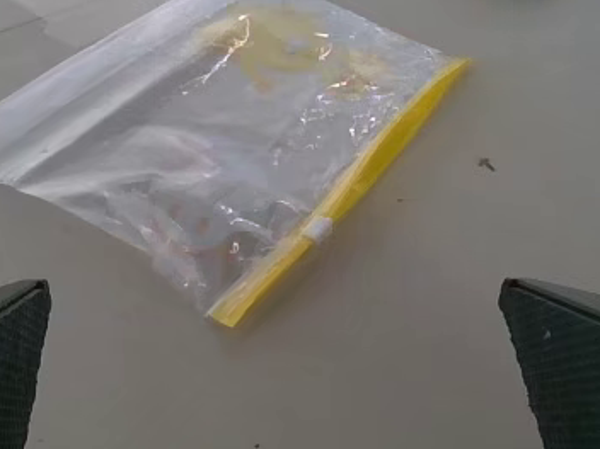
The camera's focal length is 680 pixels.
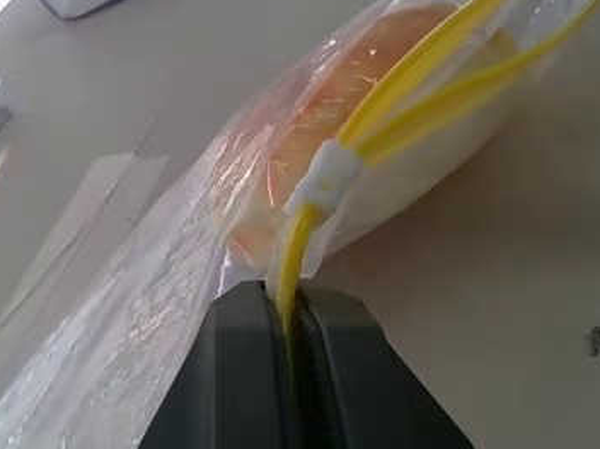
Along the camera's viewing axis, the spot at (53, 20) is 56.0 cm out.
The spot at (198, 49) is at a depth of 37.1 cm.
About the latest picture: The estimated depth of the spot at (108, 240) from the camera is 28.6 cm.
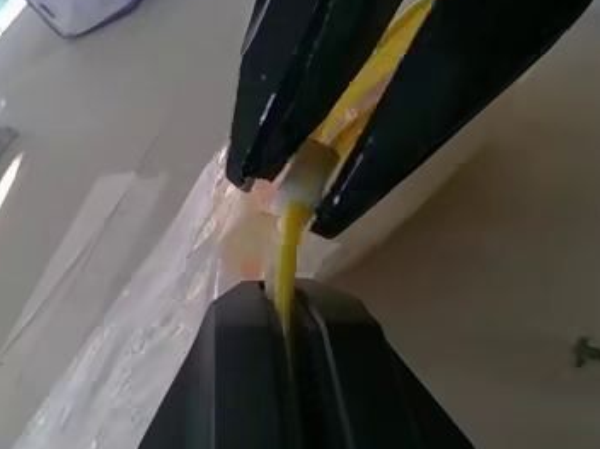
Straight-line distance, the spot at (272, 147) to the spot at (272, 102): 0.6 cm.
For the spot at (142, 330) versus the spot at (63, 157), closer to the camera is the spot at (142, 330).
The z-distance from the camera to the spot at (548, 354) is 15.9 cm.
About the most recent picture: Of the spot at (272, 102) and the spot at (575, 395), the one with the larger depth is the spot at (575, 395).
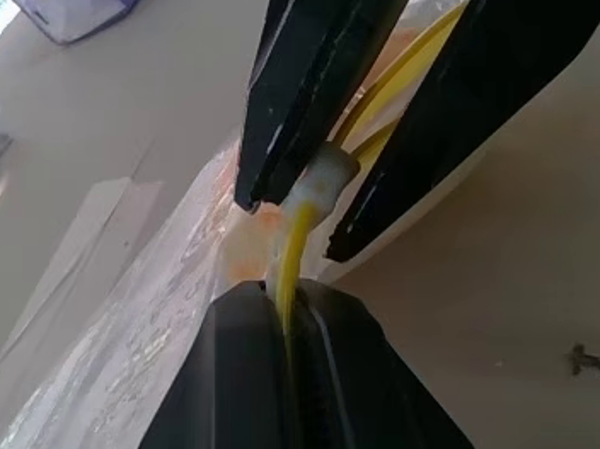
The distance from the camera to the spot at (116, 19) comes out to 50.4 cm.
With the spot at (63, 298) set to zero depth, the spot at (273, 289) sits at -20.4 cm.
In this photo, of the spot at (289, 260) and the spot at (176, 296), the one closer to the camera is the spot at (289, 260).
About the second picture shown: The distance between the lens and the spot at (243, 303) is 8.3 cm.
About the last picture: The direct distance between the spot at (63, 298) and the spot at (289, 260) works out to 23.1 cm.
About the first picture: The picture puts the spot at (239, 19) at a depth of 36.1 cm.
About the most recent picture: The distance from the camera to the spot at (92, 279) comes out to 28.9 cm.
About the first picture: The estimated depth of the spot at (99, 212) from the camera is 24.5 cm.
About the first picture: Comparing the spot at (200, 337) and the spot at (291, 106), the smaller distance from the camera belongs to the spot at (200, 337).
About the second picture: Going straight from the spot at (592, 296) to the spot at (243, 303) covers 10.8 cm.
